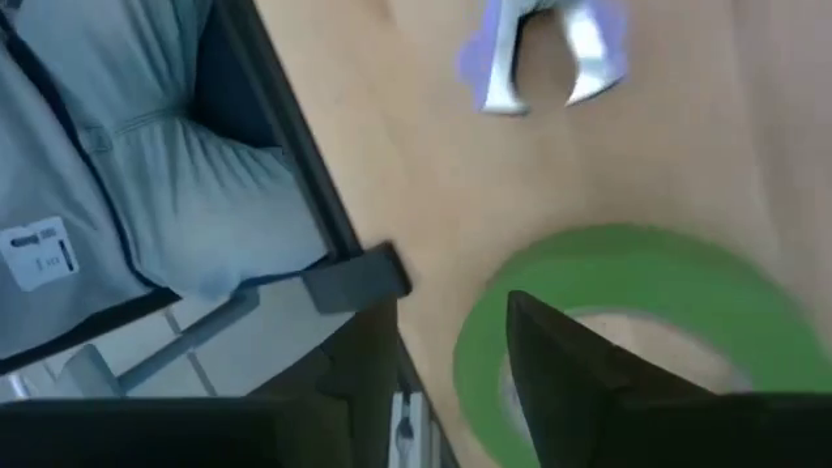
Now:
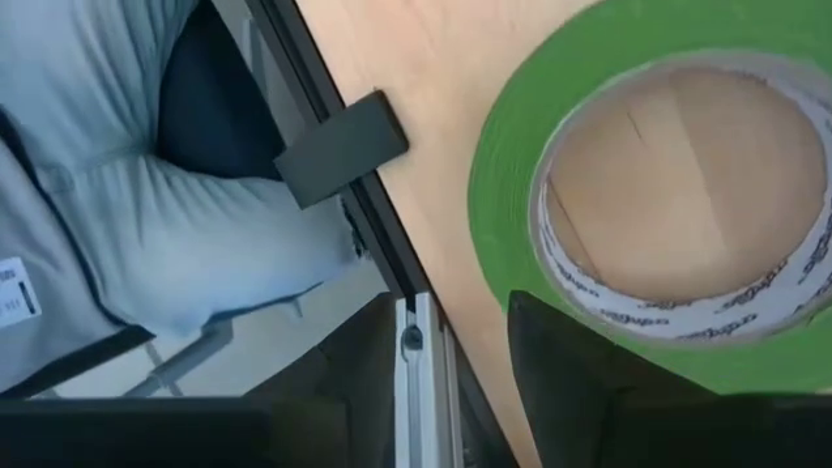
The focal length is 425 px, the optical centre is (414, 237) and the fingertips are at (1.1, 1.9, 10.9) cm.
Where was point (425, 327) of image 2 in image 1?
[416, 423]
